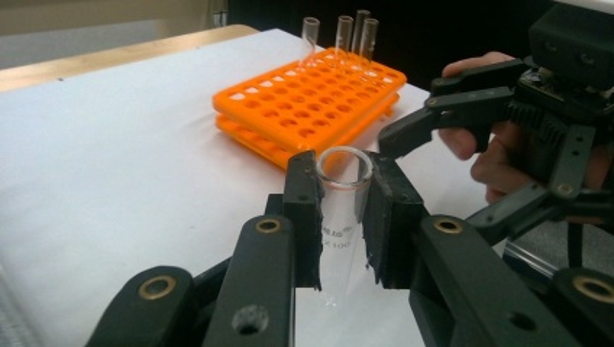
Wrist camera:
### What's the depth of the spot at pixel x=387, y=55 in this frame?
Around 43.3 inches.

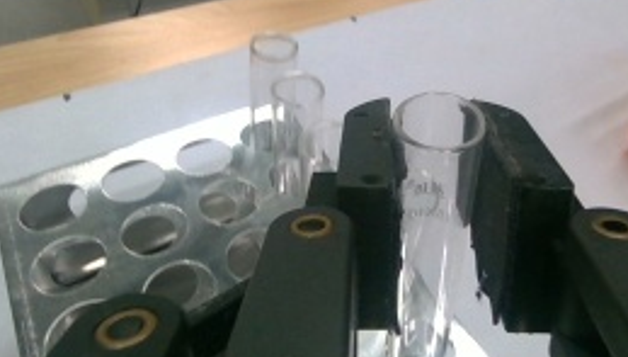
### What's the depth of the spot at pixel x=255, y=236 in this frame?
Around 6.4 inches.

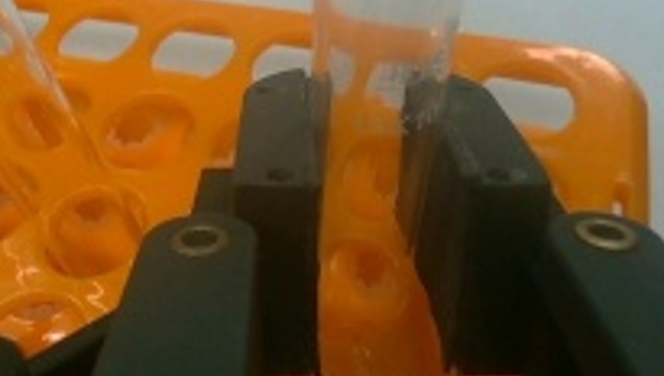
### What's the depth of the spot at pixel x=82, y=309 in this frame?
Around 4.4 inches.

